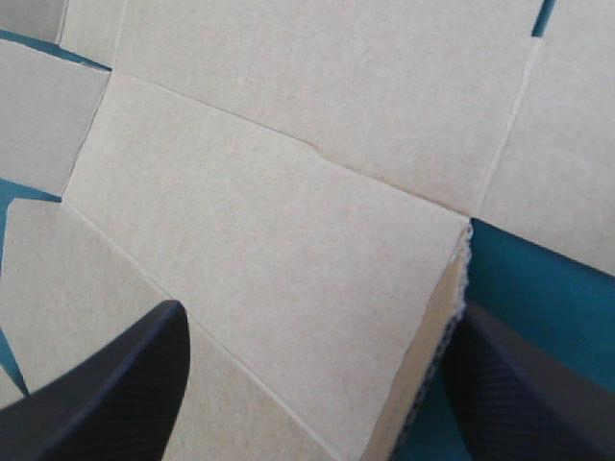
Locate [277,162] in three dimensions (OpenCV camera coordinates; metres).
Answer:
(-0.014, -0.022, 0.231)

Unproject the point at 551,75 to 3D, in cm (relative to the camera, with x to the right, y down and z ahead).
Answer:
(7.9, -4.3, 15.5)

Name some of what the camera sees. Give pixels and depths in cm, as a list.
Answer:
- box [287, 173]: 22.7 cm

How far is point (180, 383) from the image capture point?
115 millimetres

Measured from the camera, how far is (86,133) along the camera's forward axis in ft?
1.15

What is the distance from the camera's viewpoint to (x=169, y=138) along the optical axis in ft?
0.95

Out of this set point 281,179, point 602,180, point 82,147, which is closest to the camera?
point 602,180

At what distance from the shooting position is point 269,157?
0.23 meters

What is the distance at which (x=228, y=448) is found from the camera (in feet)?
0.78

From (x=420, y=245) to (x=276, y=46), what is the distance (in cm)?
12.2

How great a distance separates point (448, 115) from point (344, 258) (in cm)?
7.2

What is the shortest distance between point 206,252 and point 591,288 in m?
0.18

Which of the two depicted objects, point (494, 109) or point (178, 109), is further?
point (178, 109)

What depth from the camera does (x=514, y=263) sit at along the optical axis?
0.515 ft

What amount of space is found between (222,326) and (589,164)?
0.18 m

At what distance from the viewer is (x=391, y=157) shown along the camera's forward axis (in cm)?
19.2

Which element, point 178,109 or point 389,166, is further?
point 178,109

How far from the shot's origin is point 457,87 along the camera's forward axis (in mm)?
175
